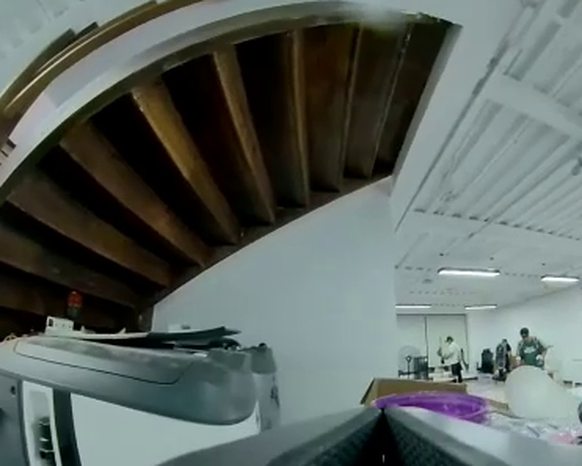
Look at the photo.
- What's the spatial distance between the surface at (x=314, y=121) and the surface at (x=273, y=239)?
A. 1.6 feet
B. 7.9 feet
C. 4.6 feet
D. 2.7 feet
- D. 2.7 feet
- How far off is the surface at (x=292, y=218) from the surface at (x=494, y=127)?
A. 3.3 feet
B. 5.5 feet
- B. 5.5 feet
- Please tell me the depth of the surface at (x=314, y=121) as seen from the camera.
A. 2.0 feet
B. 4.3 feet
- B. 4.3 feet
